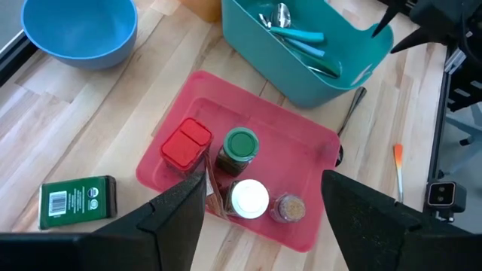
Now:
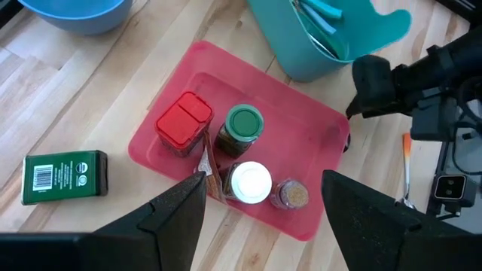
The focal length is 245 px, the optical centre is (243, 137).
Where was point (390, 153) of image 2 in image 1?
[382, 164]
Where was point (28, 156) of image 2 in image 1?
[44, 184]
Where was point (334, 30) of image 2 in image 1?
[323, 52]
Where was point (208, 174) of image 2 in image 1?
[209, 191]
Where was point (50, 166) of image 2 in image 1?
[64, 192]
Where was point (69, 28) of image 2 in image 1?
[79, 66]
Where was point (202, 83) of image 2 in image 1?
[202, 108]
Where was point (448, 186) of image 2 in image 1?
[439, 193]
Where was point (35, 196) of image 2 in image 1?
[50, 221]
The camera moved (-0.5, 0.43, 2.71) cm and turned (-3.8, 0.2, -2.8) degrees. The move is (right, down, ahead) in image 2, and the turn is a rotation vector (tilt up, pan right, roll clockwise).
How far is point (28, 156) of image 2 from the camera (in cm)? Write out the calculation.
Same point in image 1: (44, 184)
Lens distortion: small
Without the rotation = (44, 184) rotated by (3.8, -0.2, 2.8) degrees = (43, 158)
Parallax in x = 43 − 28 = 15 px
Pixels from centre = 43 − 243 = -200 px
Depth = (focal length × move right − pixels from centre × move ahead) / parallax = (245 × (-0.5) − (-200) × 2.71) / 15 = (-122.5 − (-542)) / 15 = 419.5 / 15 = 28.0 cm
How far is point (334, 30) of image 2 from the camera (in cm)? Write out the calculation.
Same point in image 1: (323, 52)
Lens distortion: small
Without the rotation = (323, 52) rotated by (3.8, -0.2, 2.8) degrees = (329, 38)
Parallax in y = 38 − 30 = 8 px, too small to triangulate
Depth by eye ≈ 44.9 cm
